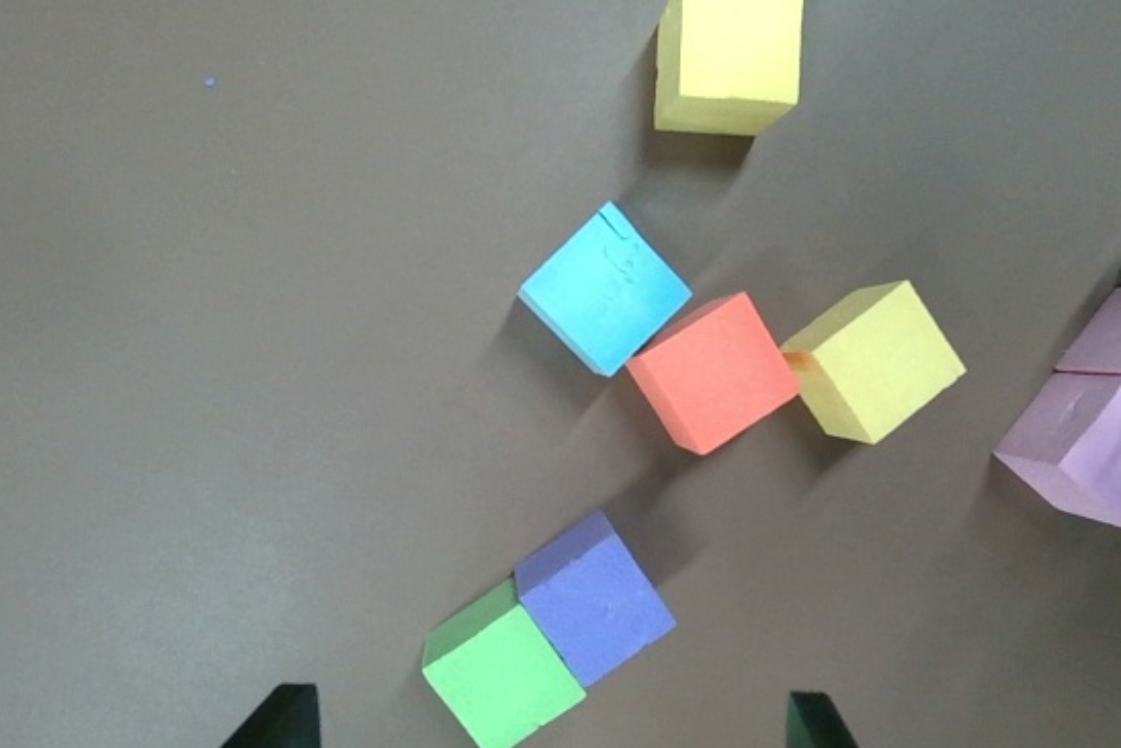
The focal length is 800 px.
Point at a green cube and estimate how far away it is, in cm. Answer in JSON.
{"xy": [490, 665], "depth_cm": 39.5}
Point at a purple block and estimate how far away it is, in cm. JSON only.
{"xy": [587, 593], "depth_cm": 39.7}
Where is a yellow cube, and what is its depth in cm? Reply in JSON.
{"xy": [732, 25], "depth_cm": 37.8}
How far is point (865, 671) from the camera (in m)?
0.49
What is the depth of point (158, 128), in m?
0.41
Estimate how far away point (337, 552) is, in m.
0.44
